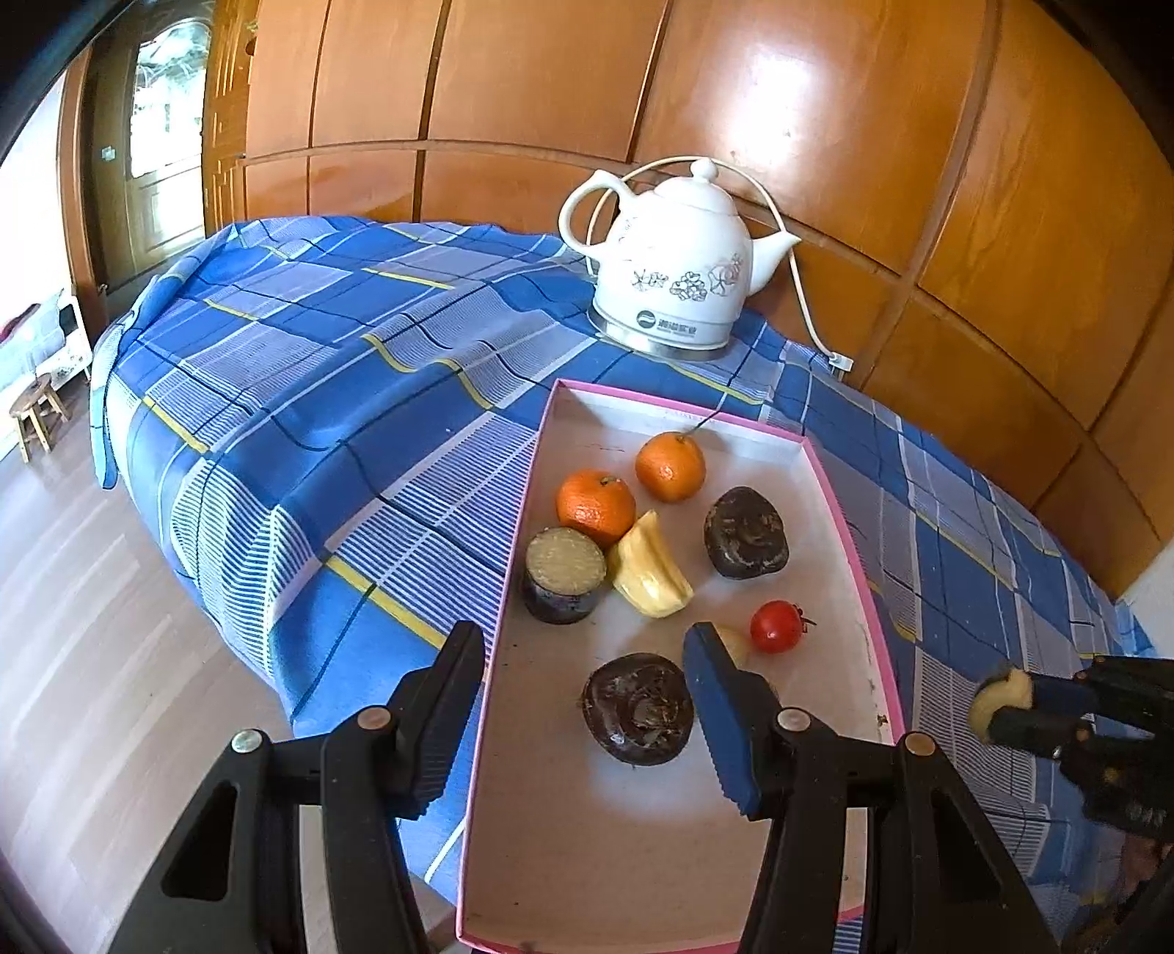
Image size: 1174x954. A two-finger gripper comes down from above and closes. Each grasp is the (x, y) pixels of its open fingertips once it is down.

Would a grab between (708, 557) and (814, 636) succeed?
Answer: No

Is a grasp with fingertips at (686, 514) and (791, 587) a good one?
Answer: Yes

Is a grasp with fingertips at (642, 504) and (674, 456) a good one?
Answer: Yes

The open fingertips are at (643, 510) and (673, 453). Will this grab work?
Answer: Yes

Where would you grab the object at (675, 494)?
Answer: [[627, 455], [710, 495]]

